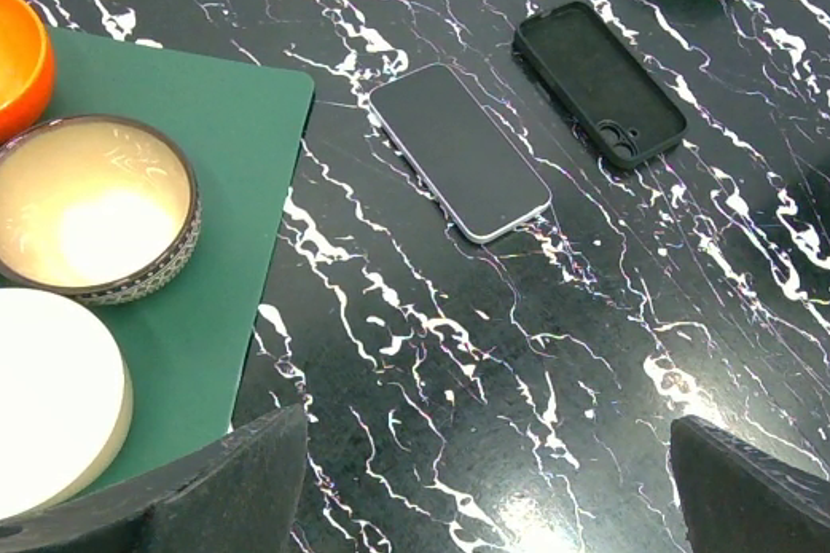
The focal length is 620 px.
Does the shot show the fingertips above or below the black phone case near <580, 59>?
The fingertips appear below the black phone case near <580, 59> in the shot.
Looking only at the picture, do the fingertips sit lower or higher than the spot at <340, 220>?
In the picture, the fingertips appear lower than the spot at <340, 220>.
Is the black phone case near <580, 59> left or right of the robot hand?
Right, that's it.
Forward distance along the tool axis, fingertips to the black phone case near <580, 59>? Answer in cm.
Roughly 41.8 centimetres.
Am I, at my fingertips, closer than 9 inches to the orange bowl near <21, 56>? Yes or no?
no
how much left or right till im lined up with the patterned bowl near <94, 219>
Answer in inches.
My estimate is 9.5 inches to the left.
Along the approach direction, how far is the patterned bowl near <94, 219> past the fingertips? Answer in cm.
Around 21.2 centimetres to go.
